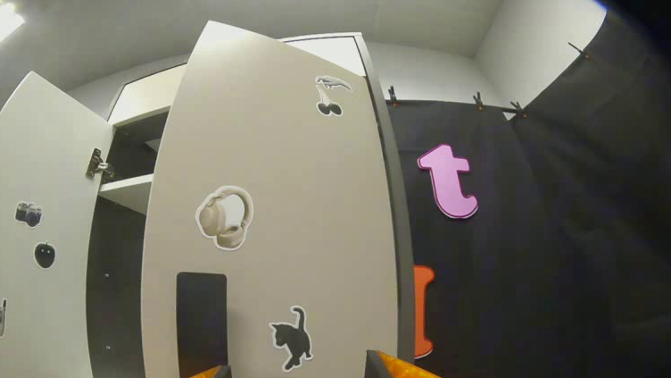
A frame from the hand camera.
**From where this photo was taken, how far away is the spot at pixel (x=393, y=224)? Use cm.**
Somewhere near 31.5 cm.

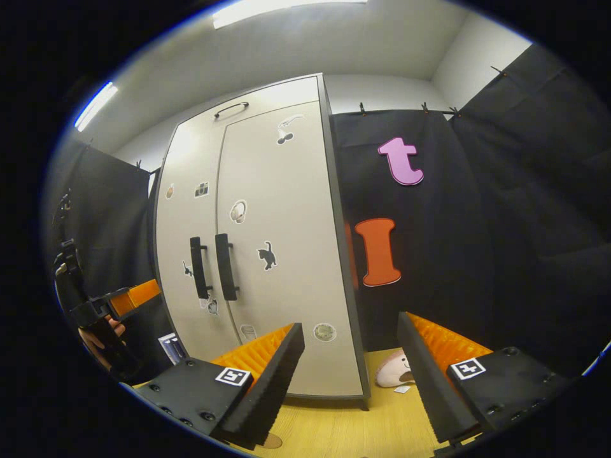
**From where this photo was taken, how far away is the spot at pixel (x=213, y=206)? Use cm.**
Somewhere near 42.3 cm.

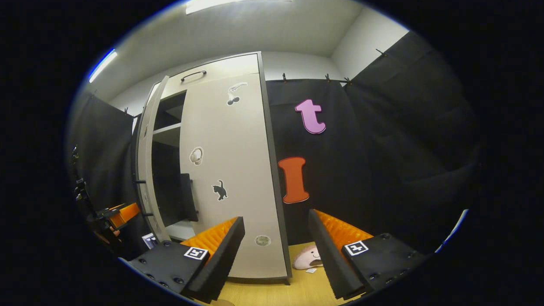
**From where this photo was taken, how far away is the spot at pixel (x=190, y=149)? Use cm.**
Somewhere near 33.6 cm.

